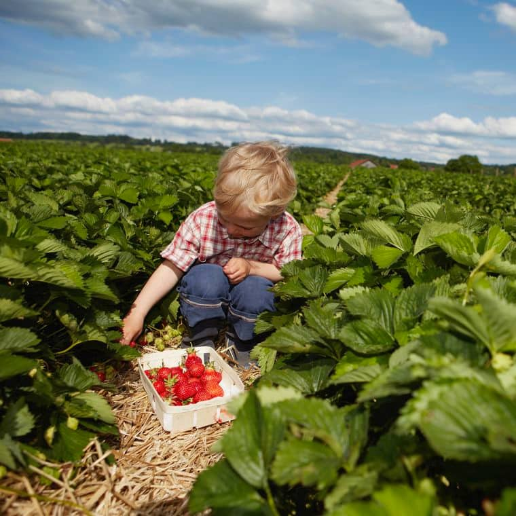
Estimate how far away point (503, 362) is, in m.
0.847
